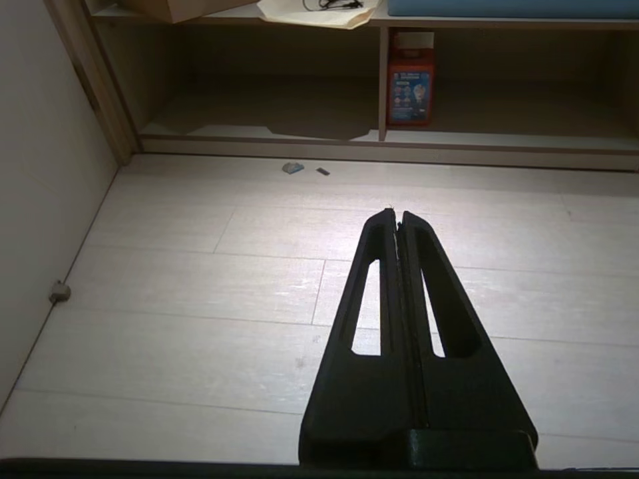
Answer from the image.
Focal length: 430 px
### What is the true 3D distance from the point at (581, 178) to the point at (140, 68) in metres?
1.40m

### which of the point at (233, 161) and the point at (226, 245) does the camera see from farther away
The point at (233, 161)

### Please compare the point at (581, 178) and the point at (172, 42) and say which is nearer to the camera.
The point at (581, 178)

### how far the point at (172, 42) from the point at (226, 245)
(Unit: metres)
0.91m

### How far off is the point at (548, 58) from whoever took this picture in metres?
1.49m

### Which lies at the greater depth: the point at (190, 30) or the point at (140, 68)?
The point at (190, 30)

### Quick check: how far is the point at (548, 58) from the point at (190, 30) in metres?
1.31m

